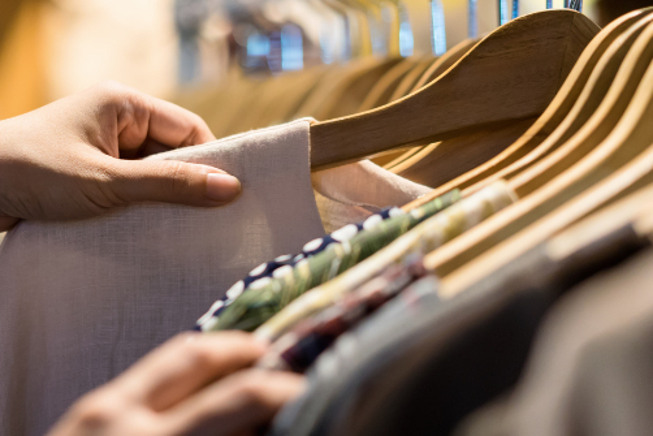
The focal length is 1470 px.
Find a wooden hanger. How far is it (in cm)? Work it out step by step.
Location: (467, 90)
Opposite edges: (311, 163), (592, 33)
Size in the image = √((592 − 311)² + (163 − 33)²) = 310 px
True size ≈ 14.4 cm
Distance = focal length × true size / size in the image = 1470 × 14.4 / 310 = 68.3 cm
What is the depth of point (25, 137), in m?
0.699
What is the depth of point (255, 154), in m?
0.682
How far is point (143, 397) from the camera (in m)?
0.522
